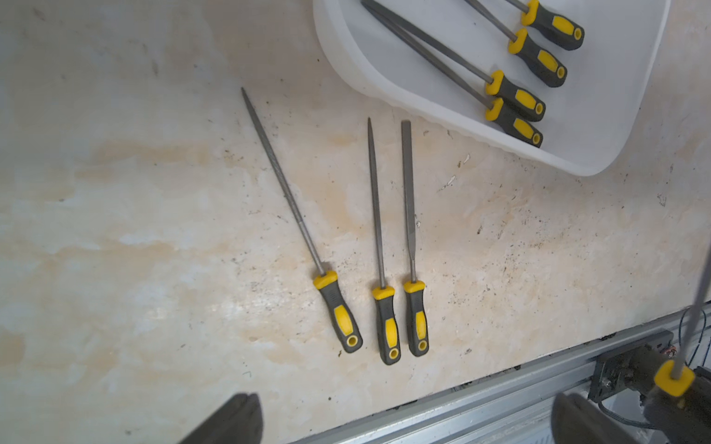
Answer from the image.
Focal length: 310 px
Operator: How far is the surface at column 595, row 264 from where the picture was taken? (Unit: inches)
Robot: ~13.4 in.
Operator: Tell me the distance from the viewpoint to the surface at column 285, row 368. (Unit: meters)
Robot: ~0.231 m.
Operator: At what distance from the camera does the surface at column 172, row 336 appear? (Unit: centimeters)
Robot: ~20.1 cm.
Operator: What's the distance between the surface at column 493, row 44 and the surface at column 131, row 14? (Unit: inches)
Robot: ~8.7 in.
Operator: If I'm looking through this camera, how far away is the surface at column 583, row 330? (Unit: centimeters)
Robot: ~36.2 cm.
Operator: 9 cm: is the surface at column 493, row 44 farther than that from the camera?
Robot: Yes.
